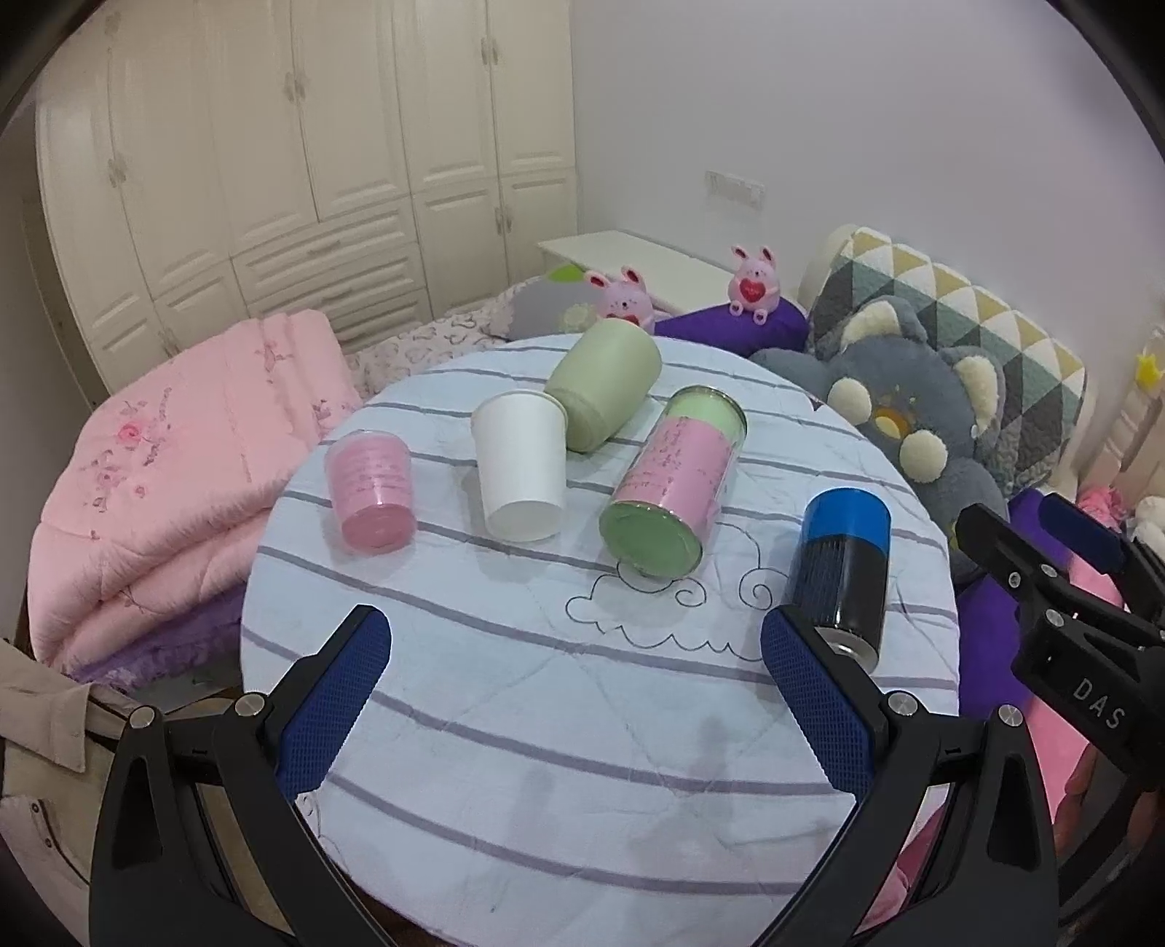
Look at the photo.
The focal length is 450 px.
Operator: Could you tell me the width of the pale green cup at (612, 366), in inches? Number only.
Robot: 2.8
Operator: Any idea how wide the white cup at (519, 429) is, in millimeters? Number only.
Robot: 58
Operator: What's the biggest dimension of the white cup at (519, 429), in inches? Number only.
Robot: 4.1
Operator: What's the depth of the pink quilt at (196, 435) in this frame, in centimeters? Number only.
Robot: 68.1
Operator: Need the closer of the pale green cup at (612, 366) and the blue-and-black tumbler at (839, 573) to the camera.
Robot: blue-and-black tumbler
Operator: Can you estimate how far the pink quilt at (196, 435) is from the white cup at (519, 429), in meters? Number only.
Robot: 0.838
